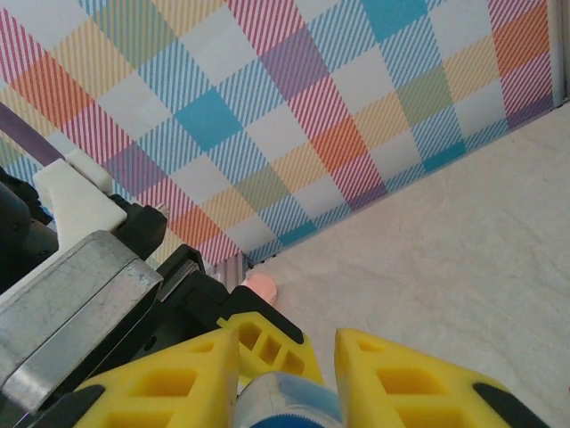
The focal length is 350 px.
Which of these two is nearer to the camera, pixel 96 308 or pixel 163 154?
pixel 96 308

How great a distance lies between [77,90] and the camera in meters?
0.553

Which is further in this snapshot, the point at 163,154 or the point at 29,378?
the point at 163,154

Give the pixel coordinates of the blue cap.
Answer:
(287, 423)

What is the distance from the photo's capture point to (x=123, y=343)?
0.138 metres

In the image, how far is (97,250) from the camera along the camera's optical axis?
0.093 m

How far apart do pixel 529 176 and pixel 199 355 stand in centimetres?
63.1

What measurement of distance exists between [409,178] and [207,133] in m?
0.424

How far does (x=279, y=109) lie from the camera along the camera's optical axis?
61.0 centimetres

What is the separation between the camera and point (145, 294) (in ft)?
0.316

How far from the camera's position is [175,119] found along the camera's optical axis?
599 mm

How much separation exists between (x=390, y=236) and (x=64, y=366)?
58.5cm

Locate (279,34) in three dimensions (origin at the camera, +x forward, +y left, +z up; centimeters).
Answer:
(53.7, 0.2, 27.9)

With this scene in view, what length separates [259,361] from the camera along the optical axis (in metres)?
0.146

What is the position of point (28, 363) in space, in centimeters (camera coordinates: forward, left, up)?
(8.0, 5.8, -3.4)

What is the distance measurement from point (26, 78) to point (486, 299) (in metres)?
0.743

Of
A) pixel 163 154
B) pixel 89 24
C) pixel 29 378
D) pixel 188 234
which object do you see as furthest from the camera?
pixel 188 234

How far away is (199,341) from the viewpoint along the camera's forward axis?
0.267 ft
